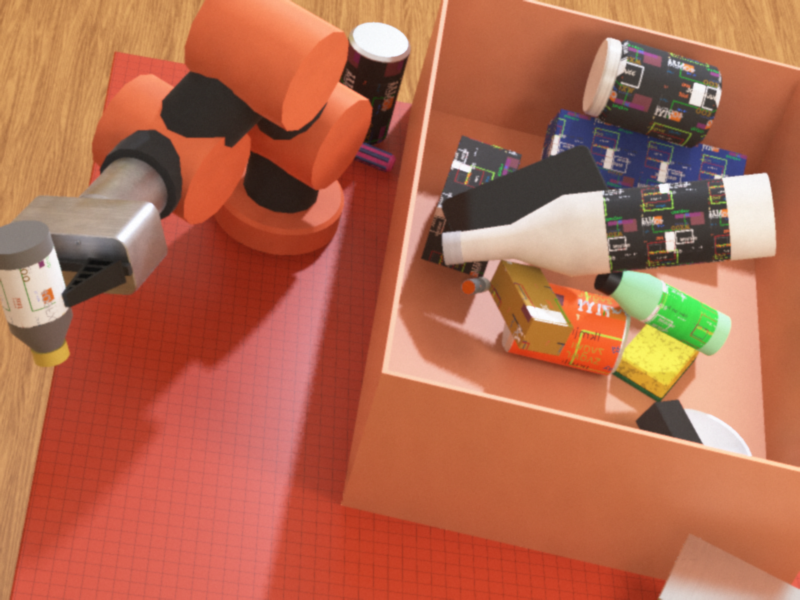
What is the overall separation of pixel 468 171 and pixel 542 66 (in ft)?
0.650

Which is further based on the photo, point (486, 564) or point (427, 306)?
point (427, 306)

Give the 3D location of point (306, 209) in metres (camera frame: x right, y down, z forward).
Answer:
(-0.093, -0.090, 1.786)

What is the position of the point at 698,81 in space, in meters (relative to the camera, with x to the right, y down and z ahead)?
(0.305, -0.223, 1.830)

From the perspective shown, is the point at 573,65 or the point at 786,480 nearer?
the point at 786,480

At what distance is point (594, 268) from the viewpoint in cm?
164.1

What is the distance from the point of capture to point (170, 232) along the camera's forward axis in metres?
1.772

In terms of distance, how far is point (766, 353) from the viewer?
1808 millimetres

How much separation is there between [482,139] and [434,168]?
86mm

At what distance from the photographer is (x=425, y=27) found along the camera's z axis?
11.201ft

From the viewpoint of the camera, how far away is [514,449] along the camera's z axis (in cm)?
149.7

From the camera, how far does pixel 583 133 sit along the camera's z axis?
6.194ft

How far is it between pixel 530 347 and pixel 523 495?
0.148 metres

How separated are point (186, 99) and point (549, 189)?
37.0cm

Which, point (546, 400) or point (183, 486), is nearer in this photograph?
point (183, 486)

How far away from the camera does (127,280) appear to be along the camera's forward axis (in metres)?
1.499

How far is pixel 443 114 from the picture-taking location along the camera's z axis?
78.97 inches
